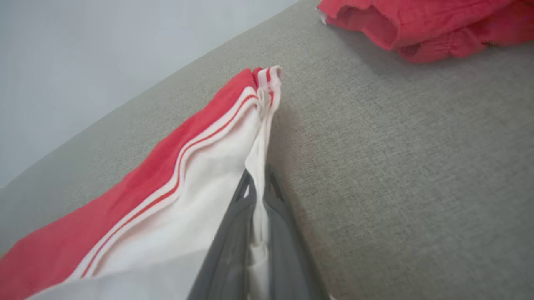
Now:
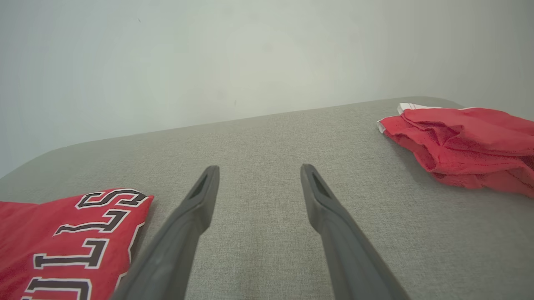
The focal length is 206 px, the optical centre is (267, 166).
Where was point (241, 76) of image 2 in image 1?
[151, 23]
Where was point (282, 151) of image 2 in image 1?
[198, 101]
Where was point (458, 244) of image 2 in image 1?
[459, 158]
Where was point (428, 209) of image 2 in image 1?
[401, 113]
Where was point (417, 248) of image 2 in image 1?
[392, 186]
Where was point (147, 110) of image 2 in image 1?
[71, 109]
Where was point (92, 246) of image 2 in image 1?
out of view
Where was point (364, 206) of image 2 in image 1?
[304, 142]
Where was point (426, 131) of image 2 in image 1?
out of view
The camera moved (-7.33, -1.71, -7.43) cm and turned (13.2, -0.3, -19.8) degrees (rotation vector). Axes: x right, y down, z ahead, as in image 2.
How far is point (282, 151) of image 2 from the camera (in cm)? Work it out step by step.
Match in image 1: (198, 101)
Lens distortion: small
With the camera's turn undone = (198, 101) rotated by (-13.2, 0.3, 19.8) degrees = (220, 132)
Disparity in x = 220 - 282 = -62 px
Pixels from centre = 220 - 267 = -47 px
Depth = (focal length × move right - pixels from centre × move ahead) / disparity = (206 × (-7.33) - (-47) × (-7.43)) / (-62) = (-1509.98 - 349.21) / (-62) = -1859.19 / (-62) = 30.0 cm
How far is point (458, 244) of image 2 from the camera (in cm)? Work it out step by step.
Match in image 1: (459, 158)
Lens distortion: too large to triangulate
Depth by eye ≈ 16.2 cm
